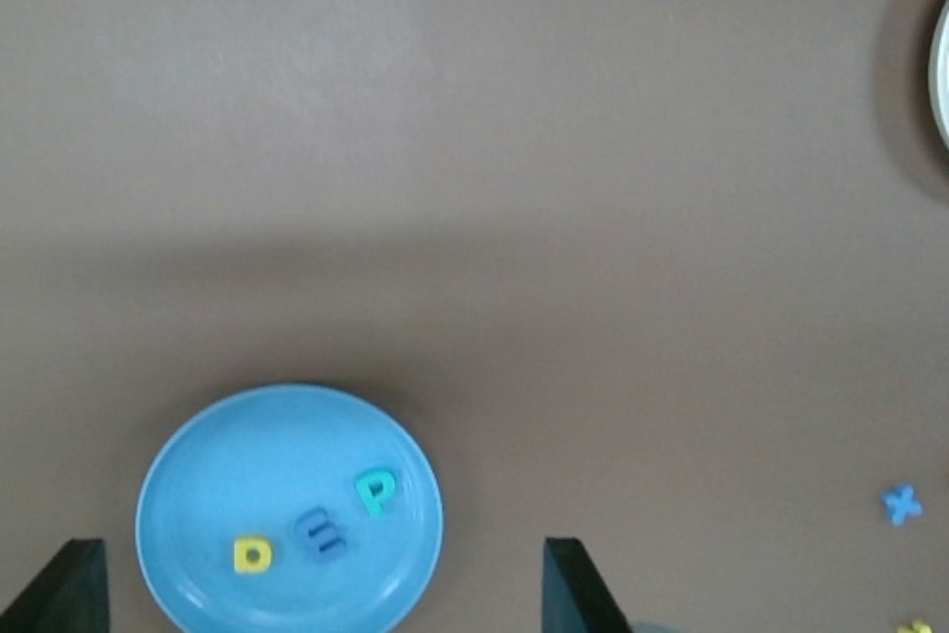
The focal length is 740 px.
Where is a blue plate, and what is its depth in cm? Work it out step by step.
Location: (288, 523)
Opposite edges: (136, 526), (441, 526)
Size in the image = 441 − 136 = 305 px
Actual size ≈ 19.7 cm
Distance from the camera = focal length × actual size ÷ size in the image = 740 × 19.7 ÷ 305 = 47.8 cm
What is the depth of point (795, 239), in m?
0.500
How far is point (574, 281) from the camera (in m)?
0.491
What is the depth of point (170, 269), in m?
0.465
